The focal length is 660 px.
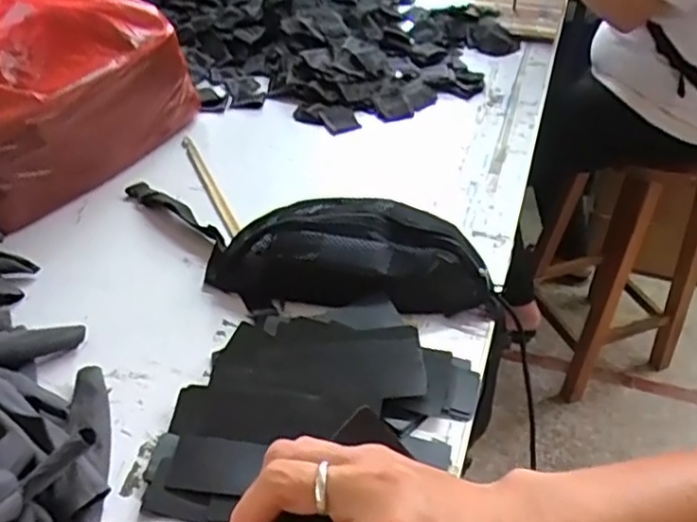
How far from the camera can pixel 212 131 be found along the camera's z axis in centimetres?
96.7

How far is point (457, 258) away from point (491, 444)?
3.002ft

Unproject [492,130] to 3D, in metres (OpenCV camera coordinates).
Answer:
(0.212, -0.192, 0.976)

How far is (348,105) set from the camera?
1.007 metres

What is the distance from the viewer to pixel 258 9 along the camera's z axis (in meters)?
1.159

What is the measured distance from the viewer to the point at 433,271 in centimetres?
68.6

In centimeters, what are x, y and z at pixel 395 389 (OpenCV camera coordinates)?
(4.2, 11.5, 59.3)

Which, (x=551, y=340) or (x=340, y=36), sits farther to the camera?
(x=551, y=340)

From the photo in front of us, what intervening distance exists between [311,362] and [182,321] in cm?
16.4

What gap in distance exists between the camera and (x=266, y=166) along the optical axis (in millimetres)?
910

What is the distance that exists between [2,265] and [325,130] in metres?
0.463

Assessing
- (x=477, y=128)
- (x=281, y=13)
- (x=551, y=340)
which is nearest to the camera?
(x=477, y=128)

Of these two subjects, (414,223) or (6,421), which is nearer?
(6,421)

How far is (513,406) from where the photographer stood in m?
1.585

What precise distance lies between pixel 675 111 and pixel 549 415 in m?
0.750

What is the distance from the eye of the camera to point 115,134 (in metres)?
0.849

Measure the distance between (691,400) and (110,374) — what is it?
1.422 m

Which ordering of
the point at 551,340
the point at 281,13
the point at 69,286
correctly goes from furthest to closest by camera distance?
the point at 551,340
the point at 281,13
the point at 69,286

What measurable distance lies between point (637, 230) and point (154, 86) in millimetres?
1084

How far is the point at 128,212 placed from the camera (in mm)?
821

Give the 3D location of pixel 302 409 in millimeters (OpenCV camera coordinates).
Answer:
(-40, 130, 580)

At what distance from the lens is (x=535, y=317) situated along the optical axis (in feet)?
4.918

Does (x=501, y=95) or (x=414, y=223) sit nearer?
(x=414, y=223)
